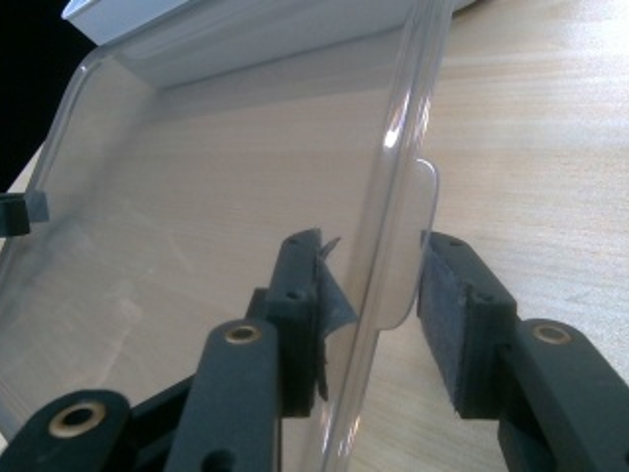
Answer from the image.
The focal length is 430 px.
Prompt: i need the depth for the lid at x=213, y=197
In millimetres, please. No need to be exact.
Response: 231

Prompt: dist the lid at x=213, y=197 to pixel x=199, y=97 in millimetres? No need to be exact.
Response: 106

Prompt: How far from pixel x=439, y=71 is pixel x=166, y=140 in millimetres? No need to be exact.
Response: 193

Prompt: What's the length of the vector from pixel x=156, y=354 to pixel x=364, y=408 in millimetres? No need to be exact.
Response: 119

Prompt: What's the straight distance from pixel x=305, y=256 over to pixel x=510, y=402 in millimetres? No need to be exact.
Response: 46

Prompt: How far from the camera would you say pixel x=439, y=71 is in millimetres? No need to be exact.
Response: 182

